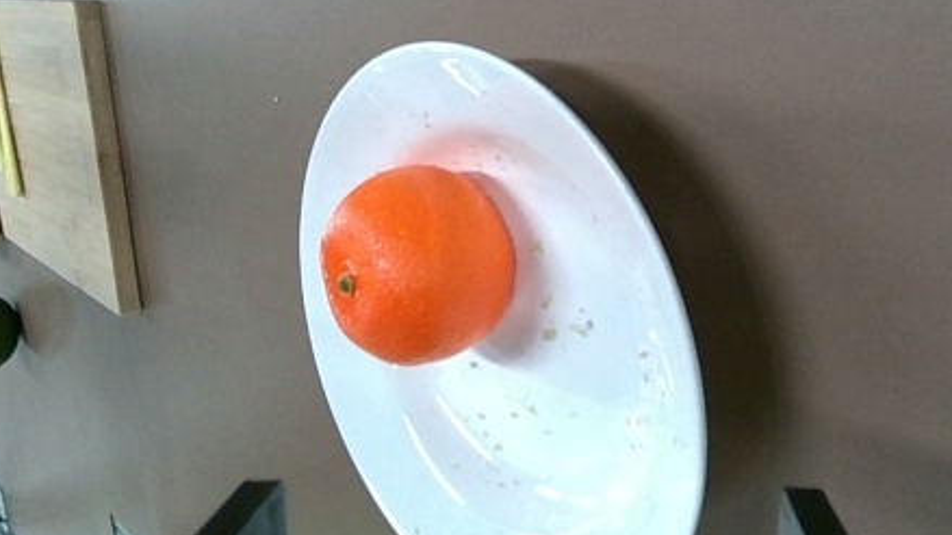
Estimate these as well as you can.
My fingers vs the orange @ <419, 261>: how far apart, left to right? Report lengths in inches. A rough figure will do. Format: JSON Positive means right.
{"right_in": -2}
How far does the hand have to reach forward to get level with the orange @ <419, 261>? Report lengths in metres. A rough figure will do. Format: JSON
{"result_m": 0.12}
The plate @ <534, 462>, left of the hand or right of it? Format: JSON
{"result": "left"}
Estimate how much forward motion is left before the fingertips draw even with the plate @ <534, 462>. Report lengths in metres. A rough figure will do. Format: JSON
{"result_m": 0.16}
